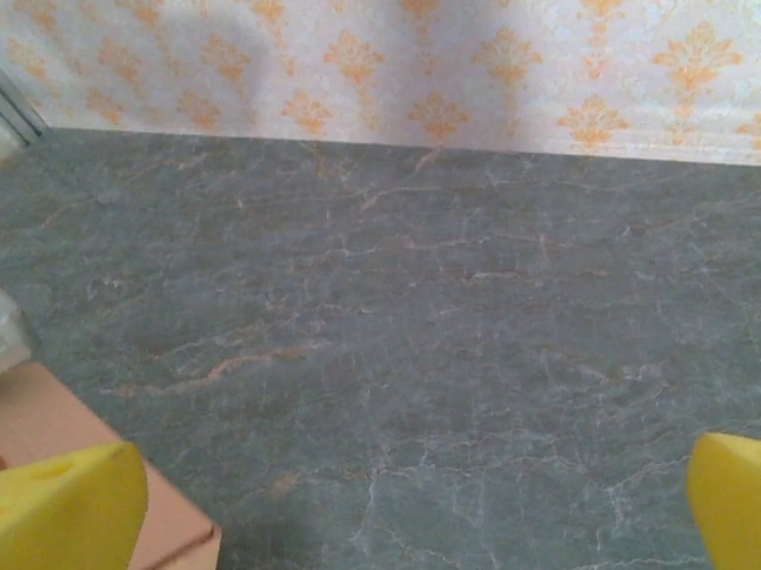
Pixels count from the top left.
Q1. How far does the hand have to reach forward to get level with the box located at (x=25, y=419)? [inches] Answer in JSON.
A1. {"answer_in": 4.5}

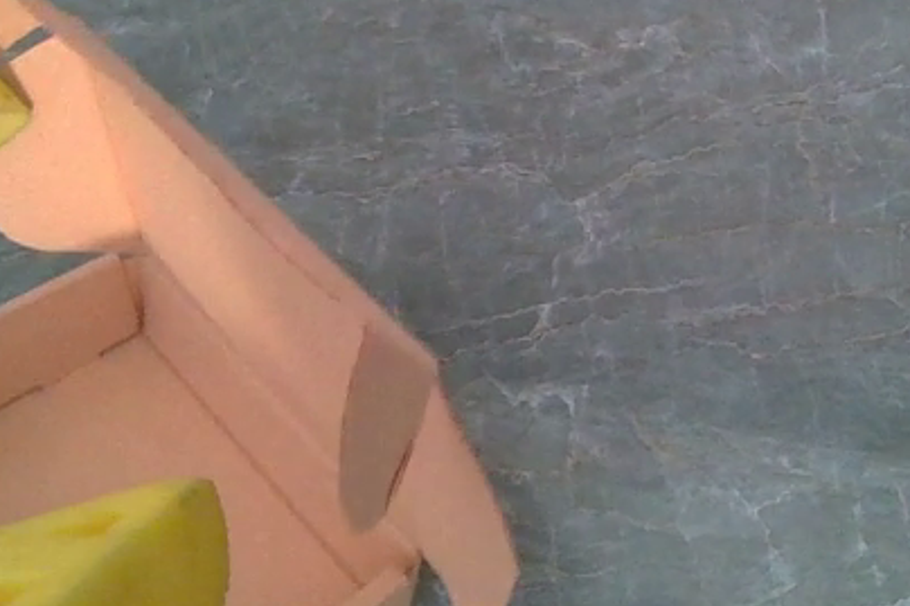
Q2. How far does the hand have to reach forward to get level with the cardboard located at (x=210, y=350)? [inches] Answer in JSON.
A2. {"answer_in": 6.6}

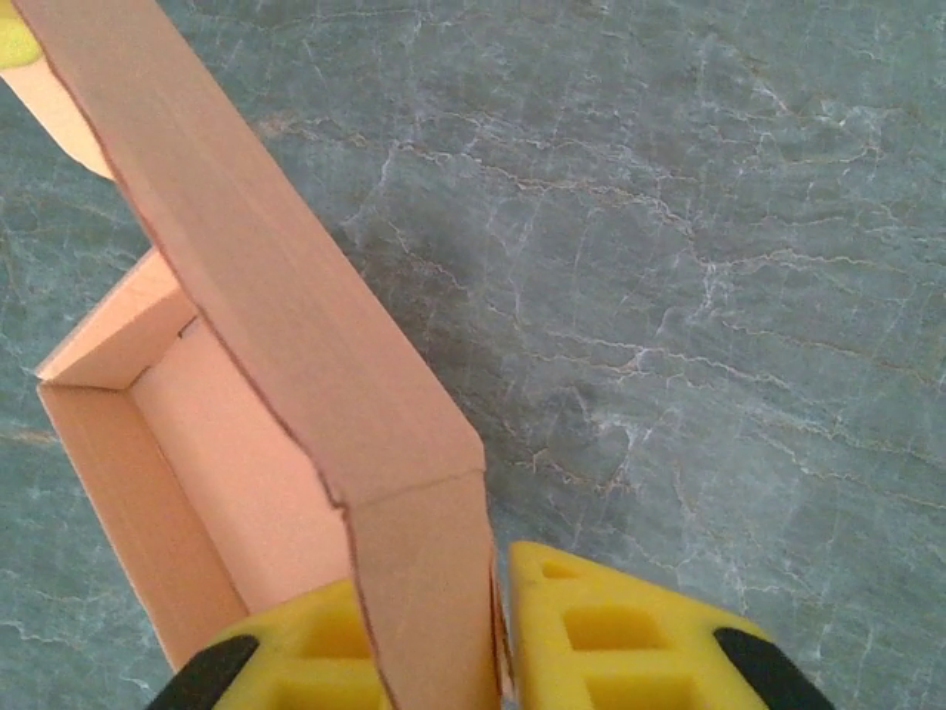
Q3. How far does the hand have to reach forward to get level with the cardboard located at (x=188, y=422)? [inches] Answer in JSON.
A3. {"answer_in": 4.8}

